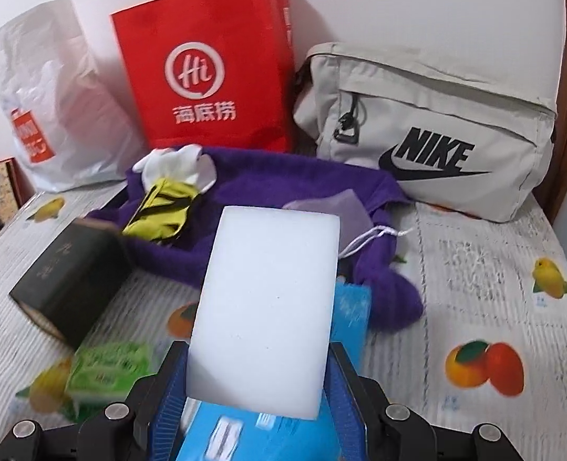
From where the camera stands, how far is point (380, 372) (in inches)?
9.02

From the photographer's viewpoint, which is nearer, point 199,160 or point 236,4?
point 236,4

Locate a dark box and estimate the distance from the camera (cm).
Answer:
[72, 272], 24.8 cm

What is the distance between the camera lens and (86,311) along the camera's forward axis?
26.1cm

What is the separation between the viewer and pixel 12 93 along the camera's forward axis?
333 mm

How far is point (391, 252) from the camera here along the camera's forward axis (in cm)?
29.5

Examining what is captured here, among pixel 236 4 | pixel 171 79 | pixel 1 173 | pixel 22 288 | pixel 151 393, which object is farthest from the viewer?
pixel 1 173

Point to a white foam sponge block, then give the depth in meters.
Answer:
(269, 304), 0.115 meters

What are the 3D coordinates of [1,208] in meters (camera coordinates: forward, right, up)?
(0.715, -0.858, 0.099)

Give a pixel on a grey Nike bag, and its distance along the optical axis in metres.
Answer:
(434, 135), 0.339 metres

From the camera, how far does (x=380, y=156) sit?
0.380 meters

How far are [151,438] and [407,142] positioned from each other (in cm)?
37.4

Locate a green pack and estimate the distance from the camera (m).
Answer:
(108, 364), 0.210 m

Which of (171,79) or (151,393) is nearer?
(151,393)

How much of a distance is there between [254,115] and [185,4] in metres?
0.186

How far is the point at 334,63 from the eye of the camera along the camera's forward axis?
35.7 cm

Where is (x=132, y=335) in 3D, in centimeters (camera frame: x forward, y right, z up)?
(26.6, -14.0, -9.5)

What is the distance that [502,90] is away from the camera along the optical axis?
0.984 feet

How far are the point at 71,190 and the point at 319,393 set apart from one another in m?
0.567

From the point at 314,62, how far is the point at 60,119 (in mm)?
361

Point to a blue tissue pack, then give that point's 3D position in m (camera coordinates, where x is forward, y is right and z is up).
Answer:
[266,457], at (0.138, -0.007, -0.117)

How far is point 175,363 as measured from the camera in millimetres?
94
